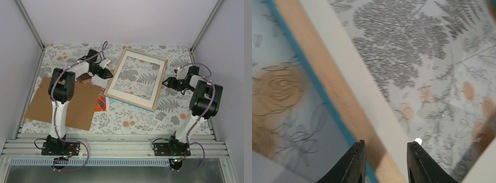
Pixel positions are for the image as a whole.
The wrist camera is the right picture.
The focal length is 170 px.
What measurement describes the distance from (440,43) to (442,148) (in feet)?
0.377

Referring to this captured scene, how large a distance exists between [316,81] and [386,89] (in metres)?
0.056

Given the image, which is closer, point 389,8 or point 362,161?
point 362,161

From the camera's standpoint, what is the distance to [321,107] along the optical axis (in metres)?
0.117

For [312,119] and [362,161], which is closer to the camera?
[362,161]

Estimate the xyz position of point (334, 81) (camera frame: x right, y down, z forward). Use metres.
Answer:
(-0.028, -0.007, 0.117)

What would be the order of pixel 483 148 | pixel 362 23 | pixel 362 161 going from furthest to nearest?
pixel 483 148, pixel 362 23, pixel 362 161

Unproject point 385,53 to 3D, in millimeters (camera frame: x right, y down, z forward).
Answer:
(10, -35, 150)

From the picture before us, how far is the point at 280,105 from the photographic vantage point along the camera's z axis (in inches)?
4.24

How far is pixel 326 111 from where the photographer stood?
118 millimetres

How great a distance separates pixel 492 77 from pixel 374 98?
0.181 metres

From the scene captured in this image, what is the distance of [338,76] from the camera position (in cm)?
11.9

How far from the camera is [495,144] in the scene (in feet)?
0.542

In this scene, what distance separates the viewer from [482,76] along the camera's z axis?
203 mm

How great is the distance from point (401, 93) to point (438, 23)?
0.109m

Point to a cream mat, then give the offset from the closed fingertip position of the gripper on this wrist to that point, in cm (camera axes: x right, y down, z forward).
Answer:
(359, 76), offset (-1.8, -4.6, 3.5)

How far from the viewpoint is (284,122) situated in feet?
0.349

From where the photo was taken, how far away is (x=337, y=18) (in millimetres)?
135
